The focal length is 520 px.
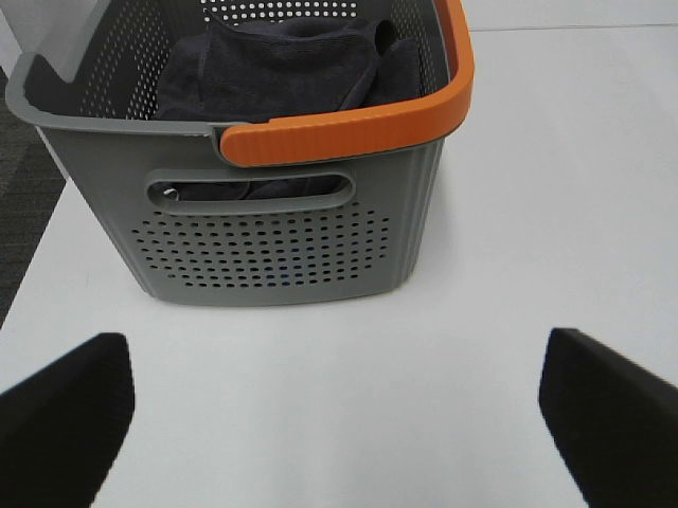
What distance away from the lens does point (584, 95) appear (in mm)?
589

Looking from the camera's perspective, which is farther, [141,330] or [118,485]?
[141,330]

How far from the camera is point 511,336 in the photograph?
0.396m

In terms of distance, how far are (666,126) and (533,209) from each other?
0.660ft

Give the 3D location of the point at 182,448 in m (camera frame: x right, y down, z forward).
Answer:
(-0.101, 0.143, 0.347)

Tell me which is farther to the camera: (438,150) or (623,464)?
(438,150)

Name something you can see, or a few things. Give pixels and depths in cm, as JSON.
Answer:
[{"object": "basket", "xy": [287, 255], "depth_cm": 35.5}, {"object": "table", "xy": [530, 212], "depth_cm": 47.7}]

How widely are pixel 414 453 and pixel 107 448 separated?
272 mm

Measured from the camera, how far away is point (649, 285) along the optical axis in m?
0.424

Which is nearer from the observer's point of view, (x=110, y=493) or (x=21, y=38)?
(x=110, y=493)

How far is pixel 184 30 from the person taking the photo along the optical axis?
0.583 m

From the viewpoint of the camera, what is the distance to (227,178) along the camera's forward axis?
289 millimetres

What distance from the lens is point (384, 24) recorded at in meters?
0.514

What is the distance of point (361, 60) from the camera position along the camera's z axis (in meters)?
0.421

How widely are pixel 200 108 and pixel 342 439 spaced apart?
0.974 ft

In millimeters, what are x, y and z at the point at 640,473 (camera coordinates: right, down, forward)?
(50, 40, 87)

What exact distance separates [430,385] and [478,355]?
0.146 ft

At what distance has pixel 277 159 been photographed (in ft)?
0.895
